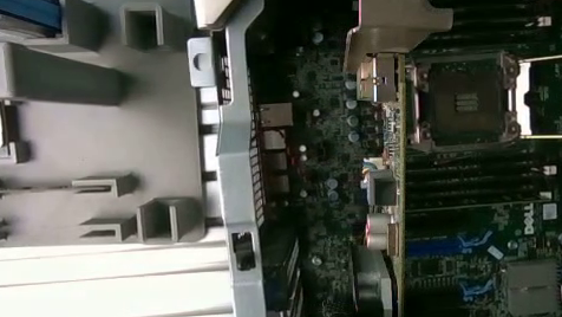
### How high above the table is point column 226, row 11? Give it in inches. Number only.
6.4

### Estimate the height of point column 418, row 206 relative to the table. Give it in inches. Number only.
0.9

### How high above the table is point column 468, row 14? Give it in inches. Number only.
0.8

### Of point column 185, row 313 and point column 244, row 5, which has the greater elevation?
point column 244, row 5

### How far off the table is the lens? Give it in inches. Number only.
15.5

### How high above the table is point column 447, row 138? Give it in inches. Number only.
0.7

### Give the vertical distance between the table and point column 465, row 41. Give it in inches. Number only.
0.7

